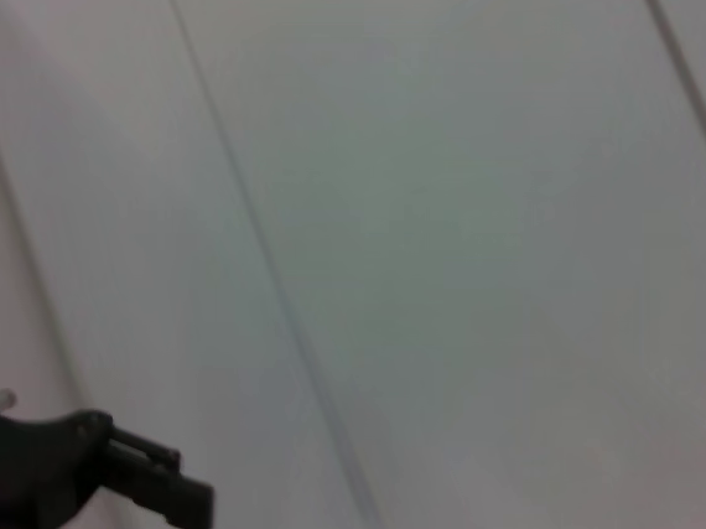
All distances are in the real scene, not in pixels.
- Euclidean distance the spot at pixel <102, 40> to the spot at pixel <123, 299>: 10.9 inches
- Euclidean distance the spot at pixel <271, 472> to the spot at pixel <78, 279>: 13.5 inches
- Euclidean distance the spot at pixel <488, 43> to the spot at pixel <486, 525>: 14.5 inches
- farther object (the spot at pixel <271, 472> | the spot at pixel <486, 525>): the spot at pixel <271, 472>
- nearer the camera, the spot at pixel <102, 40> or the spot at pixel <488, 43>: the spot at pixel <488, 43>
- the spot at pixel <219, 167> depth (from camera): 28.1 inches
